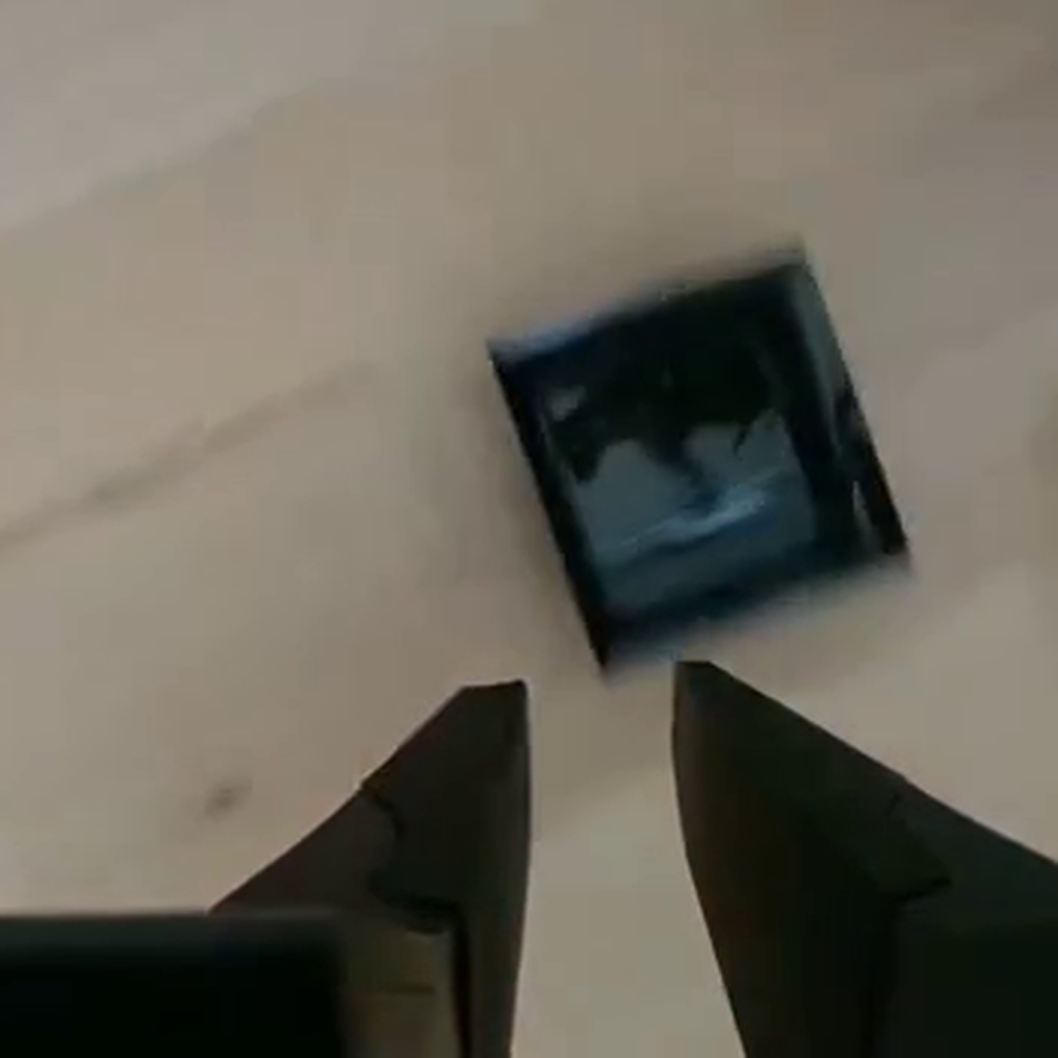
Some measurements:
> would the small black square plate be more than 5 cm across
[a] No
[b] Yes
[b] Yes
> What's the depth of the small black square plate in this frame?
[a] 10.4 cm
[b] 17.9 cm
[b] 17.9 cm
